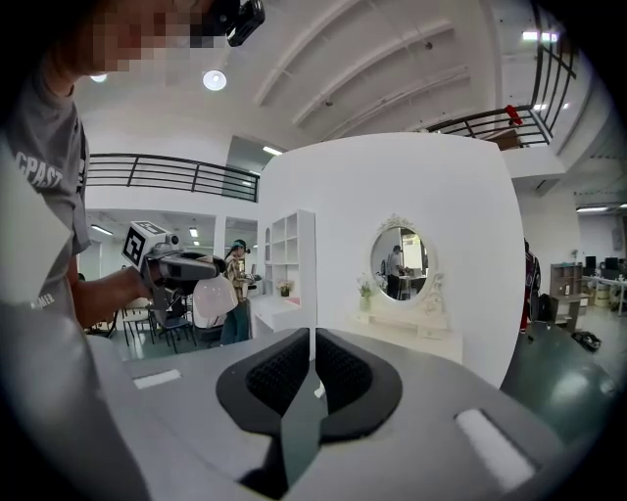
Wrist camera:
Operator: Checking: how far is pixel x=351, y=128 from pixel x=374, y=147, in meters? Roughly is fine.
Robot: about 4.8 meters
Operator: Find the distance between pixel x=374, y=147 and the camera. Use meters. Roughly is fine.
Robot: about 1.2 meters
Operator: Please estimate how far pixel x=343, y=252 lies from pixel x=297, y=243. Use meters. Roughly is fine.
Robot: about 0.6 meters
Operator: How far is it from pixel x=336, y=279 over to pixel x=301, y=184, in meters? Roughly is fine.
Robot: about 1.5 meters
Operator: Pixel x=301, y=184 — depth, in meters? Roughly is fine.
Robot: about 2.1 meters
Operator: How far does the camera sit from pixel x=343, y=252, in meters? Roughly is fine.
Robot: about 1.5 meters
Operator: I wonder if pixel x=297, y=243 is further away from the camera than pixel x=351, y=128. True or false?
Robot: false
